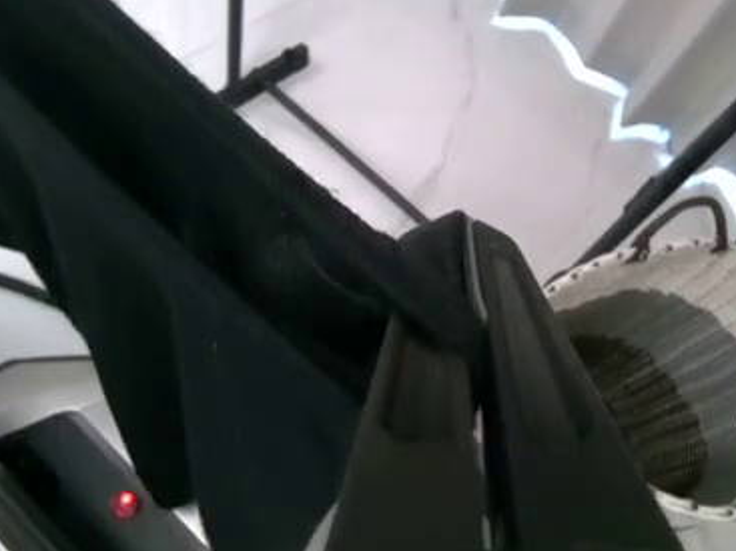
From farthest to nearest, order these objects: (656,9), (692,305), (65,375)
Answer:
1. (656,9)
2. (692,305)
3. (65,375)

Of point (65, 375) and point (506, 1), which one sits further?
point (506, 1)

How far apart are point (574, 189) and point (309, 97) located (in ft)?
1.96

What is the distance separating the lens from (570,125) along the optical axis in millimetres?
1454

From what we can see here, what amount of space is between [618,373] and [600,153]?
56.8 centimetres

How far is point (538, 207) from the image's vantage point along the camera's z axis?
134.3 cm

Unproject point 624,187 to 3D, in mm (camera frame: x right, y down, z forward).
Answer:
(572, -198, 1409)

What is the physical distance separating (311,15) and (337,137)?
12.92 inches

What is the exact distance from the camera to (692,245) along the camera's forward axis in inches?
31.07

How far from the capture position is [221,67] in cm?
132.8

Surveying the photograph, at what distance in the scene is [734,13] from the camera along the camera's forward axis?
1100mm

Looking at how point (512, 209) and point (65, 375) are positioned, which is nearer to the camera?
point (65, 375)

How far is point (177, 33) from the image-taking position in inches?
52.89

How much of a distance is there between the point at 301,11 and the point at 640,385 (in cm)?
105.1

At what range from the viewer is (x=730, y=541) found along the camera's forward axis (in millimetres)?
1103

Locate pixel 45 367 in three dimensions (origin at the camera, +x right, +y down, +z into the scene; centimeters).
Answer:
(-36.5, 10.4, 75.5)

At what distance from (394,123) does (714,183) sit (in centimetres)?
72.6

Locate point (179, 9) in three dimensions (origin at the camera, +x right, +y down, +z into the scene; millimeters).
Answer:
(-396, -564, 1370)

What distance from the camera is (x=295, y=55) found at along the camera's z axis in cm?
134.6

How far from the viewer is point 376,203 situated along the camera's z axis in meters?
1.27

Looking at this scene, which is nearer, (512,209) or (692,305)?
(692,305)

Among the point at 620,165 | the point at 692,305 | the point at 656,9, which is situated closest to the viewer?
the point at 692,305

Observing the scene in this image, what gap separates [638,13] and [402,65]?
1.643 feet
